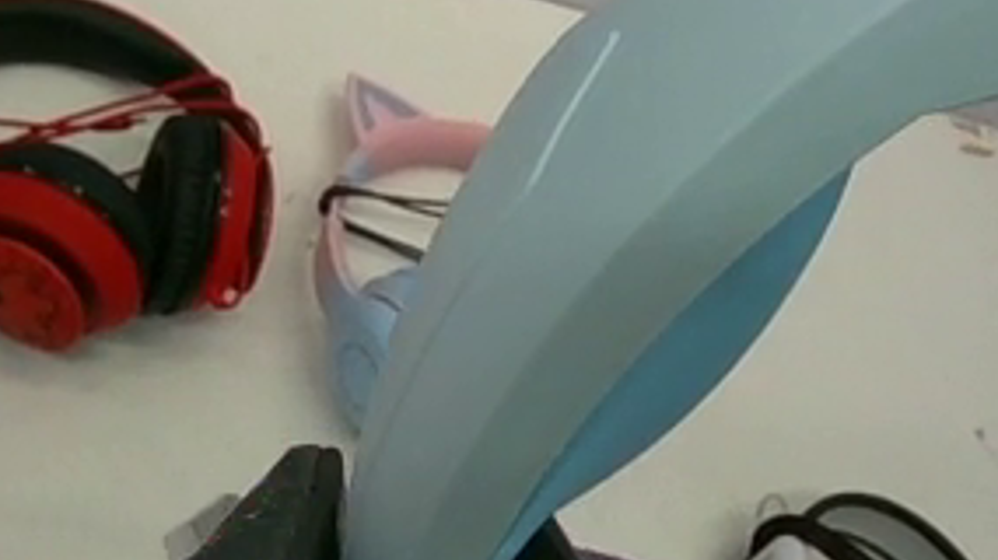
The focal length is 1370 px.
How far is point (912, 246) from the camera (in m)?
0.873
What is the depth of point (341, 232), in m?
0.650
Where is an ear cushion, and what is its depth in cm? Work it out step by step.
Location: (183, 169)
Endpoints: (180, 117), (180, 309)
Apparent size = 309 - 117 = 192 px
Physical size ≈ 8.2 cm
Depth = focal length × physical size / apparent size = 1370 × 8.2 / 192 = 58.5 cm
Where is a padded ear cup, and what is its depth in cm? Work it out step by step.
Location: (43, 197)
Endpoints: (43, 256), (110, 171)
Apparent size = √((110 - 43)² + (256 - 171)²) = 108 px
Physical size ≈ 4.3 cm
Depth = focal length × physical size / apparent size = 1370 × 4.3 / 108 = 54.5 cm
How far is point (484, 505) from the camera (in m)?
0.095
